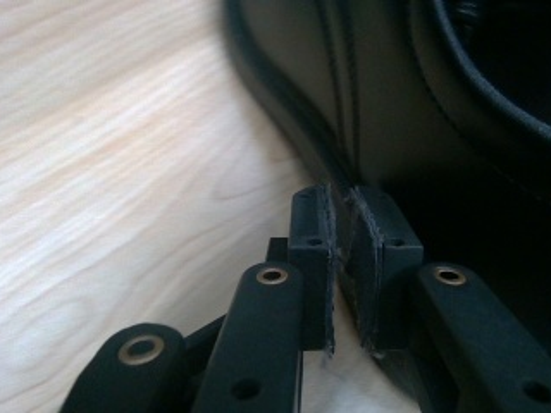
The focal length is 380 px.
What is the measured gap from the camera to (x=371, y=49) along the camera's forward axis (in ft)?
0.28

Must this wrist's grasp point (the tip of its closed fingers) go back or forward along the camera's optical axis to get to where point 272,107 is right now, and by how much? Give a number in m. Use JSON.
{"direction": "forward", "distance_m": 0.046}

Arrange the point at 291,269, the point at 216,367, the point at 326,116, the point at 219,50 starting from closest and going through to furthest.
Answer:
the point at 216,367 < the point at 291,269 < the point at 326,116 < the point at 219,50

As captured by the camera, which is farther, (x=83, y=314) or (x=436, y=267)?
(x=83, y=314)

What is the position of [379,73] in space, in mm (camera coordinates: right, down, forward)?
(24, -31, 85)

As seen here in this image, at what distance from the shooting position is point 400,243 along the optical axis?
0.08m

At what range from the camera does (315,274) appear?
7.9 centimetres

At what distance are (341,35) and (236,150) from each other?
0.252ft

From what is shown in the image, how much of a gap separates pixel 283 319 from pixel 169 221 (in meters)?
0.09

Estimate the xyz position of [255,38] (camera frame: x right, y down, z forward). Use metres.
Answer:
(-0.008, -0.071, 0.160)

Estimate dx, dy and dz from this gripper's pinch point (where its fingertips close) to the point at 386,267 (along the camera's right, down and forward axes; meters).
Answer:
(0.004, 0.005, -0.036)

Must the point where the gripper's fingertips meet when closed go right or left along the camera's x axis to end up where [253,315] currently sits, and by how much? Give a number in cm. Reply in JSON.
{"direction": "left", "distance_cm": 2.2}

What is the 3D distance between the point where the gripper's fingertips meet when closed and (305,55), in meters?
0.06

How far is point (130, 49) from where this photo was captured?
0.577 feet

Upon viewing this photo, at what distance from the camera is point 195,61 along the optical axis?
178mm

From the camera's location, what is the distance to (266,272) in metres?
0.07

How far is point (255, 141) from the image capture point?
0.16 meters

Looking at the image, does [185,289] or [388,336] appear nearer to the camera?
[388,336]

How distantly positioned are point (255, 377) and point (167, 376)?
0.01 meters

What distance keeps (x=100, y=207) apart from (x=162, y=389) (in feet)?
0.34

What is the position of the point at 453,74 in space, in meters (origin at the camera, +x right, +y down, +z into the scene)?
(0.034, -0.025, 0.069)

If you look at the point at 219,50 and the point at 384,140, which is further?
the point at 219,50

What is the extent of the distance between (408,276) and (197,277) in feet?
0.26

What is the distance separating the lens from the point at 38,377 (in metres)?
0.11

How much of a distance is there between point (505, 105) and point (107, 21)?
0.18m

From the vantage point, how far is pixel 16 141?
14.7 centimetres

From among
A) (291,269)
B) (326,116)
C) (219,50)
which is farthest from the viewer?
(219,50)
